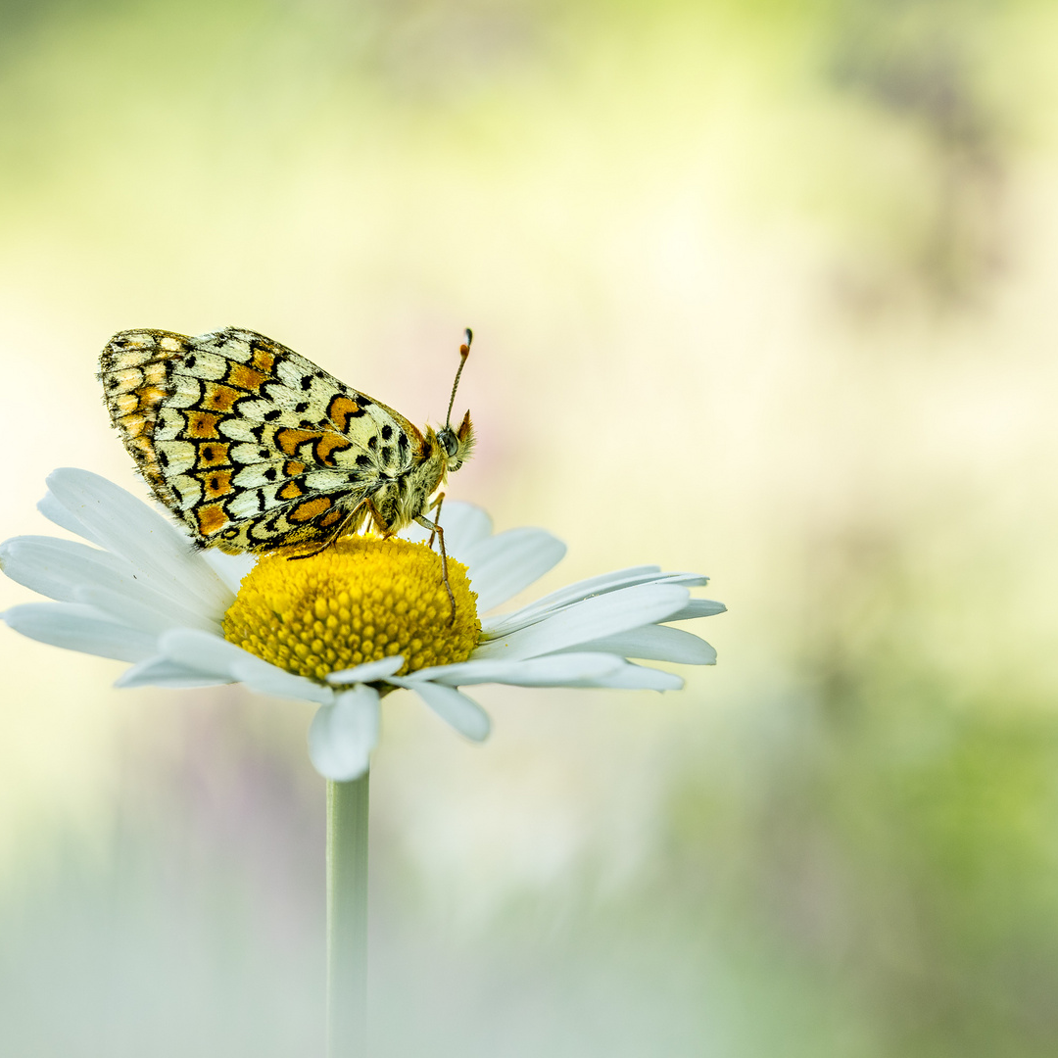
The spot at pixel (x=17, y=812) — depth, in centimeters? Approximately 13.3 centimeters
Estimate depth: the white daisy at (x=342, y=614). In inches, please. Approximately 3.7 inches
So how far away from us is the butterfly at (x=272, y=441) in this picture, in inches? Approximately 4.2 inches
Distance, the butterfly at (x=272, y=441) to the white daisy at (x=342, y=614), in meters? Approximately 0.018 meters
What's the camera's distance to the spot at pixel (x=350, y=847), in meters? Approximately 0.081 meters
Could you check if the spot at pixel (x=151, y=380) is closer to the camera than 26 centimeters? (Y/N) Y
